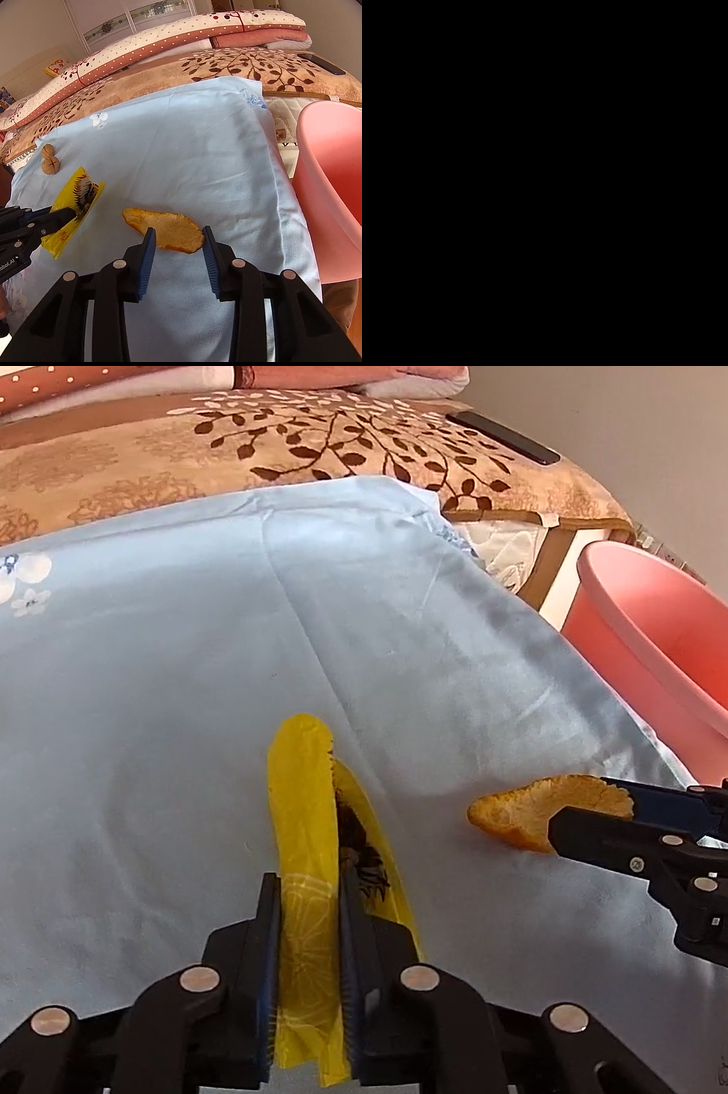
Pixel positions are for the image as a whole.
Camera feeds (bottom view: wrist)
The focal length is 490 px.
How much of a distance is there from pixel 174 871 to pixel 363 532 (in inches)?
9.53

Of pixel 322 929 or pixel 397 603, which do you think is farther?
pixel 397 603

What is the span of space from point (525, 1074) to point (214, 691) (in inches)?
6.81

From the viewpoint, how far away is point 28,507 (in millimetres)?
257

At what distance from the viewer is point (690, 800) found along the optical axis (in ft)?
0.52

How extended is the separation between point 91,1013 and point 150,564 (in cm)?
22.0

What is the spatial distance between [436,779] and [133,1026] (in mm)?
148

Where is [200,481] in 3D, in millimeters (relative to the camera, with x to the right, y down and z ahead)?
(-116, -188, 318)

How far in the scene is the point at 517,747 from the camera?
0.693 feet

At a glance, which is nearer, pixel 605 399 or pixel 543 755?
pixel 543 755

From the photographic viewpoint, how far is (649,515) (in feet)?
3.79

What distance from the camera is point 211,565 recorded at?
249 millimetres

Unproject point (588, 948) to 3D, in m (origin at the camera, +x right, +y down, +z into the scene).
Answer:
(0.084, 0.077, 0.152)

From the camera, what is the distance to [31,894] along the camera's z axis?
0.12m

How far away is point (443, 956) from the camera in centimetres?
14.1

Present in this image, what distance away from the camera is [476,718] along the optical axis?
21.8 centimetres

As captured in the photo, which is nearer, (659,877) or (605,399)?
(659,877)
